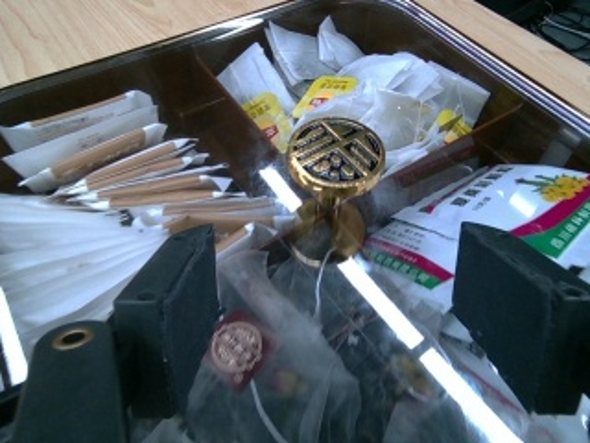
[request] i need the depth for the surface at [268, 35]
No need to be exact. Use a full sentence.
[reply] The estimated depth of the surface at [268, 35] from the camera is 0.23 m.
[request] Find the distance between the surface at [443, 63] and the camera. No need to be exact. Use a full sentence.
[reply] The surface at [443, 63] lies at roughly 0.23 m from the camera.
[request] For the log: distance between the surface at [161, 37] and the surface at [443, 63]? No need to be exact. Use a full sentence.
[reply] A string stretched from the surface at [161, 37] to the surface at [443, 63] would measure 0.22 m.
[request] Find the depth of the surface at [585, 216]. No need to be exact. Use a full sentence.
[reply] The surface at [585, 216] is at a depth of 0.16 m.
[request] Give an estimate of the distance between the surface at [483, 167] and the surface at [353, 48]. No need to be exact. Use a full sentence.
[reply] The surface at [353, 48] lies at a distance from the surface at [483, 167] of about 0.11 m.
